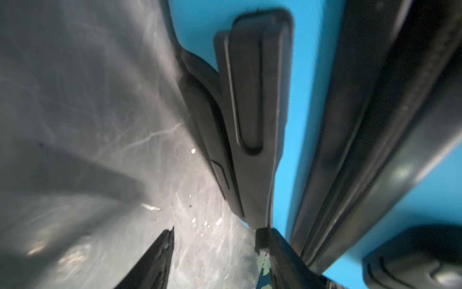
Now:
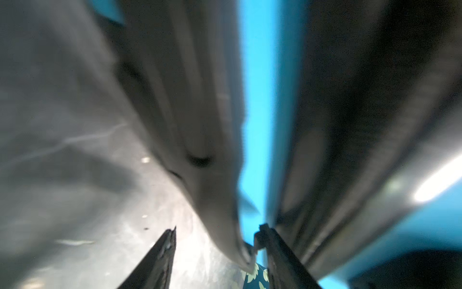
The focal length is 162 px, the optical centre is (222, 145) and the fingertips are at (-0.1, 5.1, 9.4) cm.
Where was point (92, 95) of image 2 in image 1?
[166, 101]
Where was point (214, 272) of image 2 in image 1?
[236, 256]
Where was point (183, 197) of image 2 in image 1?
[216, 184]
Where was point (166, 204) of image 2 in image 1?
[204, 188]
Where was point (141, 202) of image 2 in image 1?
[188, 184]
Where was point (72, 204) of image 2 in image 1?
[151, 180]
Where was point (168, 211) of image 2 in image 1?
[205, 194]
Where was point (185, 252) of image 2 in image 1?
[214, 232]
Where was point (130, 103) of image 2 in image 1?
[187, 106]
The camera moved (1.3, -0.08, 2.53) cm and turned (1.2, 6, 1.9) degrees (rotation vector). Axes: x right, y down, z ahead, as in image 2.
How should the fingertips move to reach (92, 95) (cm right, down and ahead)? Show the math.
In image 1: (166, 101)
Lens distortion: small
With the camera's turn undone = (166, 101) rotated by (-1.2, -6, -1.9) degrees = (145, 105)
Parallax in x = 145 - 92 = 53 px
Pixels from centre = 145 - 222 = -77 px
Depth = (focal length * move right - pixels from centre * move ahead) / parallax = (162 * 1.3 - (-77) * 2.53) / 53 = (210.6 - (-194.81)) / 53 = 405.41 / 53 = 7.6 cm
Right of the camera ≈ -6.1 cm
Down from the camera ≈ -2.2 cm
From the fingertips = (right, down, depth) - fingertips = (-6.1, -2.2, 7.6) - (-0.1, 5.1, 9.4) = (-6.0, -7.3, -1.8) cm
Is that point where the fingertips would close? no
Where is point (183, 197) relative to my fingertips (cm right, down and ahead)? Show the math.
In image 1: (216, 184)
Lens distortion: small
With the camera's turn undone = (216, 184) rotated by (-1.2, -6, -1.9) degrees = (200, 188)
Parallax in x = 200 - 183 = 17 px
Pixels from centre = 200 - 222 = -22 px
Depth = (focal length * move right - pixels from centre * move ahead) / parallax = (162 * 1.3 - (-22) * 2.53) / 17 = (210.6 - (-55.66)) / 17 = 266.26 / 17 = 15.7 cm
Right of the camera ≈ -3.8 cm
Down from the camera ≈ 4.7 cm
From the fingertips = (right, down, depth) - fingertips = (-3.8, 4.7, 15.7) - (-0.1, 5.1, 9.4) = (-3.7, -0.4, 6.3) cm
Is that point where the fingertips would close? no
